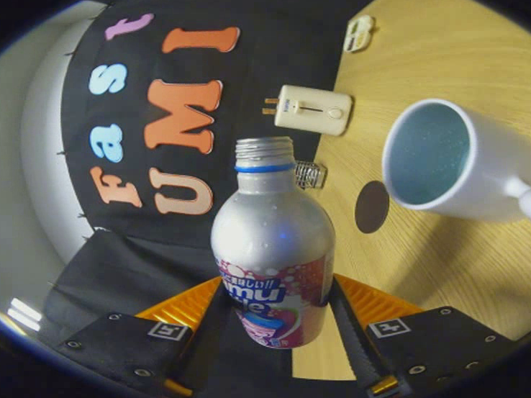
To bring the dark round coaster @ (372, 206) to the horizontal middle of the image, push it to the left.
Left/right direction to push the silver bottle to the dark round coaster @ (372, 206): right.
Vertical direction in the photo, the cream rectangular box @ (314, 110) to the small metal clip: down.
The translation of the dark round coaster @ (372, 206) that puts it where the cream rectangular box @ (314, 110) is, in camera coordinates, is 7.0 centimeters left, 23.0 centimeters up and 11.7 centimeters forward.
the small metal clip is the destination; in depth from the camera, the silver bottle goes farther
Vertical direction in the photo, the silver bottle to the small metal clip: up.
